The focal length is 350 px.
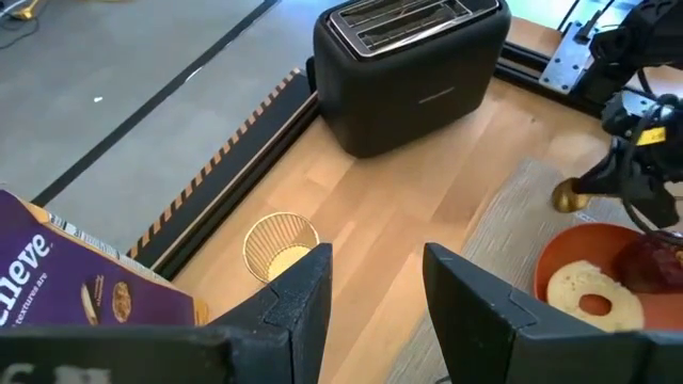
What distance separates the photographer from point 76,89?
189.8 centimetres

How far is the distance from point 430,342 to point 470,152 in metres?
0.288

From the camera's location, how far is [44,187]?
158.8 cm

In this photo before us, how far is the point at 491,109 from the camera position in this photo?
1.874 ft

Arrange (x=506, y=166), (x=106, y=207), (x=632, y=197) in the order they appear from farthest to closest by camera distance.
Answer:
(x=106, y=207), (x=506, y=166), (x=632, y=197)

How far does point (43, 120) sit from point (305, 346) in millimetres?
2376

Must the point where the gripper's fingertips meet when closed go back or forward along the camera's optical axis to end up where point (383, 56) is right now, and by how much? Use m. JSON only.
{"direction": "forward", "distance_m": 0.272}

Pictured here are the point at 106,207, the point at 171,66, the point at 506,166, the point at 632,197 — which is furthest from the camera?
the point at 171,66

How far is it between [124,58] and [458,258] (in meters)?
2.463

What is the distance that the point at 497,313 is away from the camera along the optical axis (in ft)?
0.207

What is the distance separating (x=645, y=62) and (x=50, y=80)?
259.1 centimetres

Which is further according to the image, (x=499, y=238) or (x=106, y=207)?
(x=106, y=207)

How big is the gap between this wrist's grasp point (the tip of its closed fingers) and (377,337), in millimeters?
339

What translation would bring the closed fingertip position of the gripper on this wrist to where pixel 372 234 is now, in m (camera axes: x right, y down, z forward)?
(0.029, 0.034, 0.365)

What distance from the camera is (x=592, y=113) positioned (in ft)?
1.810

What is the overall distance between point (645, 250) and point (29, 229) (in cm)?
54.5

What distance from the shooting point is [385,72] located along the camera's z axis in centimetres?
37.8

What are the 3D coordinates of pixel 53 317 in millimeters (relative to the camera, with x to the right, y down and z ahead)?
(-178, 75, 209)

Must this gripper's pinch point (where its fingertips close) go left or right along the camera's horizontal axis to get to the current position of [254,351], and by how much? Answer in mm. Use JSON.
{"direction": "left", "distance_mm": 21}

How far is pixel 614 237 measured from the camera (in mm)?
425

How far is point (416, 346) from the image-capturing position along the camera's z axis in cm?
40.5

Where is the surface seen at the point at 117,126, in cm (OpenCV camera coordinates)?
(-116.1, -35.5, 175.2)

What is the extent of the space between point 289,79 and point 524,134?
1.500 metres

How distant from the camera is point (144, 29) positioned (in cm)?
211.5

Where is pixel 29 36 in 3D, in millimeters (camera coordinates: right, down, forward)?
(-1959, -988, 2129)

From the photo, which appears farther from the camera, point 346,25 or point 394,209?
point 394,209

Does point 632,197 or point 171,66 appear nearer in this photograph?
point 632,197
